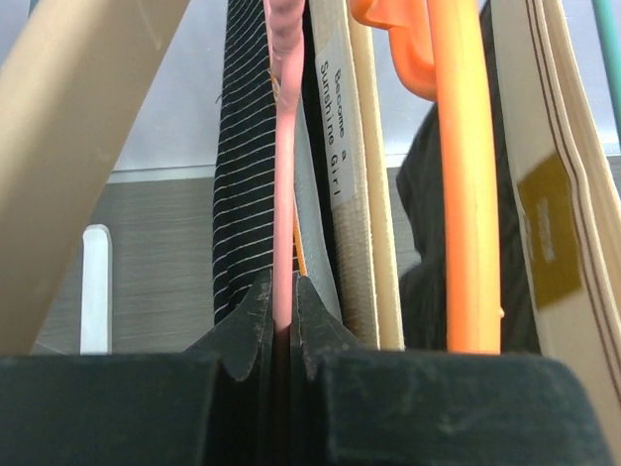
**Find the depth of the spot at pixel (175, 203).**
571 mm

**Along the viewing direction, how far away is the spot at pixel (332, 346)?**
85 mm

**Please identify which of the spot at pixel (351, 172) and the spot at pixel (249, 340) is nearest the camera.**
the spot at pixel (249, 340)

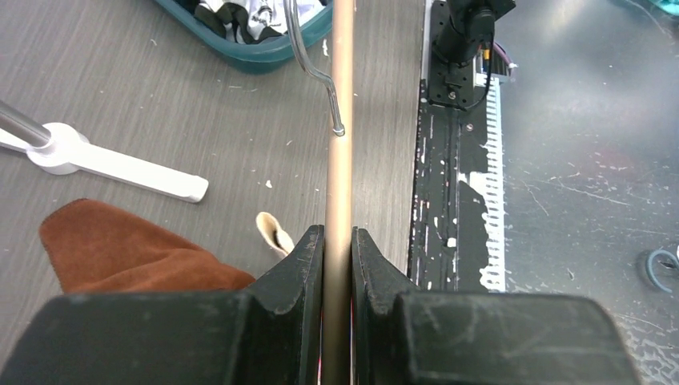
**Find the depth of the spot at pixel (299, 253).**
108 mm

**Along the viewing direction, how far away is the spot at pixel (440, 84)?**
523 mm

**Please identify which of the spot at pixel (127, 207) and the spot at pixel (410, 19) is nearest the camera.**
the spot at pixel (127, 207)

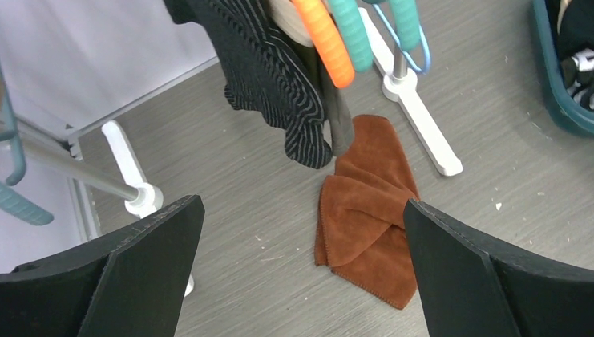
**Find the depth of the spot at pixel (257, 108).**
375 mm

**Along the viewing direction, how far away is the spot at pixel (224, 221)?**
577 mm

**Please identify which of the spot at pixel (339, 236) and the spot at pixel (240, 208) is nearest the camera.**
the spot at pixel (339, 236)

